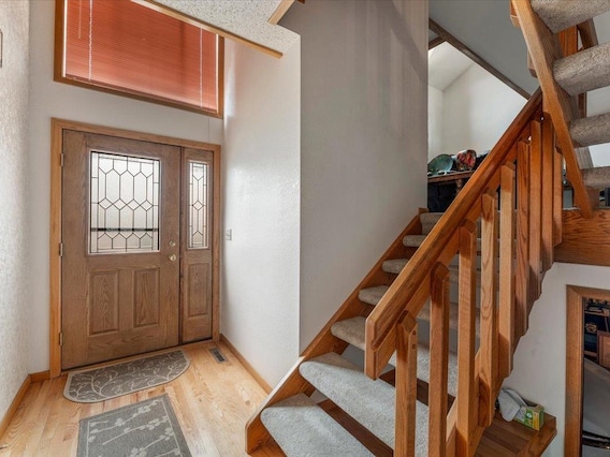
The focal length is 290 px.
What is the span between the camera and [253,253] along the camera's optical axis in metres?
2.41

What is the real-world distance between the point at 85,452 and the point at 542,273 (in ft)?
8.43

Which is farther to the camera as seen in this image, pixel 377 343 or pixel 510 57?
pixel 510 57

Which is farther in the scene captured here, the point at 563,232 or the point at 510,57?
the point at 510,57

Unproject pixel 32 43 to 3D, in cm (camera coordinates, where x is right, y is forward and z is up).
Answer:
(-211, 226, 143)

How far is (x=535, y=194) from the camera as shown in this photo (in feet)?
4.33

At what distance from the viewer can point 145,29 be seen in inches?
110

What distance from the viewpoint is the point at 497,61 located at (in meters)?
3.23

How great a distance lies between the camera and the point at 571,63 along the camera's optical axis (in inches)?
42.0

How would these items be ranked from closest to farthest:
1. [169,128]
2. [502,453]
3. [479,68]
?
[502,453] → [169,128] → [479,68]

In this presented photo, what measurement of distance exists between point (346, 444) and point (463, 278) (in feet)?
3.21

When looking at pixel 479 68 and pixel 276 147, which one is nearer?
pixel 276 147

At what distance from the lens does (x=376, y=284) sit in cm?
216

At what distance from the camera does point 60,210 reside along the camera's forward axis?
92.3 inches

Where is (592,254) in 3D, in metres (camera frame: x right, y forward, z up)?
(1.41, 1.43, -0.13)

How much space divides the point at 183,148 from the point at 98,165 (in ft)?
2.37

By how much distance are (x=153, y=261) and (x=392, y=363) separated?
87.9 inches

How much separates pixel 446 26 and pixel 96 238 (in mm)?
3890

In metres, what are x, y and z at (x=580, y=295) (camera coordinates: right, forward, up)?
(1.42, 1.51, -0.35)

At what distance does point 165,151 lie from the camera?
277 centimetres

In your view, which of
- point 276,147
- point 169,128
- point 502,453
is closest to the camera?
point 502,453

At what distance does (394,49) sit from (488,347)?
223 centimetres

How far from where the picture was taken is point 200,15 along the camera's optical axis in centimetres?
169
